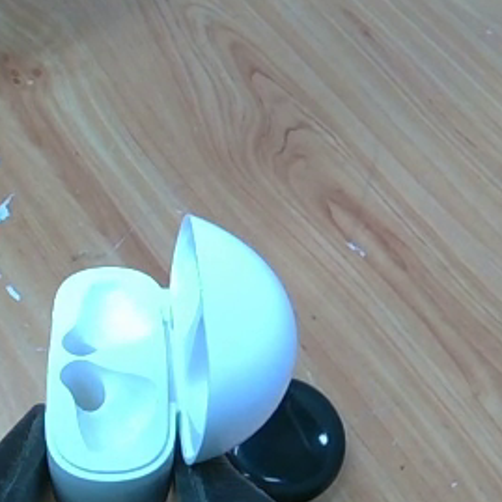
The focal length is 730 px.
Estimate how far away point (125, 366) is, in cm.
12.0
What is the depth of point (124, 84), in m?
0.361
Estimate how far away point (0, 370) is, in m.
0.294
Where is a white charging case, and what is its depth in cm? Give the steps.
Position in the image: (185, 362)
Opposite edges: (46, 450), (267, 266)
Apparent size = √((267 - 46)² + (450 - 266)²) = 288 px
Actual size ≈ 4.5 cm
Depth = focal length × actual size / apparent size = 730 × 4.5 / 288 = 11.4 cm
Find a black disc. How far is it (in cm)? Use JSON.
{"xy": [293, 456], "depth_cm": 26.1}
